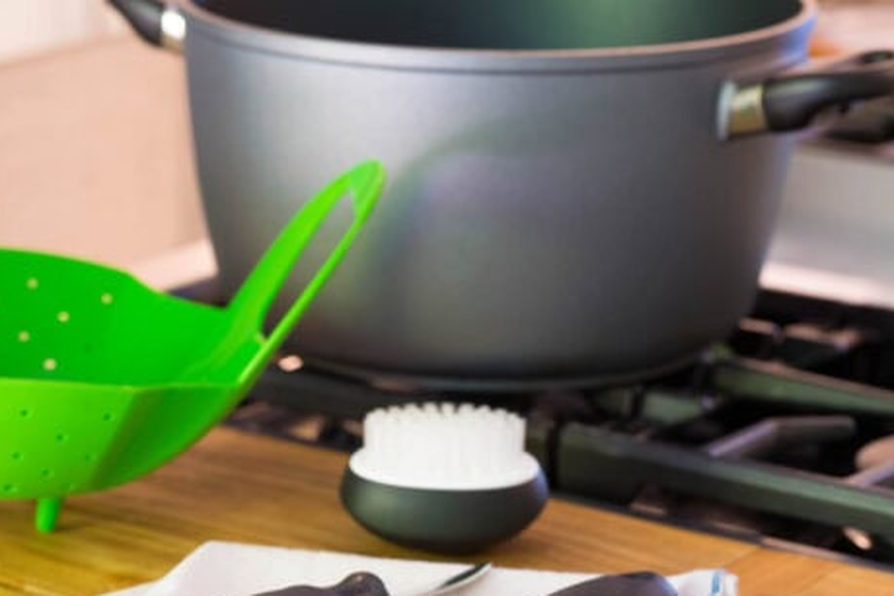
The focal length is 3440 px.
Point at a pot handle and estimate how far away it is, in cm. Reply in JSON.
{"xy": [813, 92], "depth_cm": 136.3}
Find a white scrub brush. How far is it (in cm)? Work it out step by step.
Position in the image: (443, 478)
Opposite edges: (345, 474), (546, 484)
Size in pixels = √((546 - 345)² + (484 - 474)²) = 201 px
Physical size ≈ 7.8 cm
Distance = focal length · physical size / size in pixels = 3440 · 7.8 / 201 = 133.5 cm
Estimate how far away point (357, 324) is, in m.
1.45
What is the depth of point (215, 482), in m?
1.43
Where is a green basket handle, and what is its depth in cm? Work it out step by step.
Position in the image: (295, 248)
Opposite edges: (252, 367), (374, 162)
Size in pixels = √((374 - 252)² + (367 - 162)²) = 239 px
Physical size ≈ 9.8 cm
Distance = focal length · physical size / size in pixels = 3440 · 9.8 / 239 = 141.1 cm
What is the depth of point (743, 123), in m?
1.39
